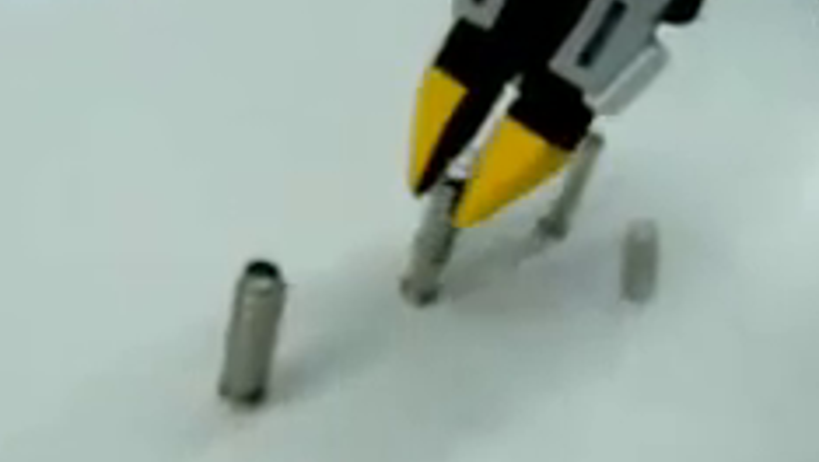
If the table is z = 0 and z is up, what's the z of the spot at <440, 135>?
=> about 75 mm
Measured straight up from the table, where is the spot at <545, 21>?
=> about 121 mm
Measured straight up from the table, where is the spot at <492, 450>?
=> about 0 mm
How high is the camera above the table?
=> about 206 mm
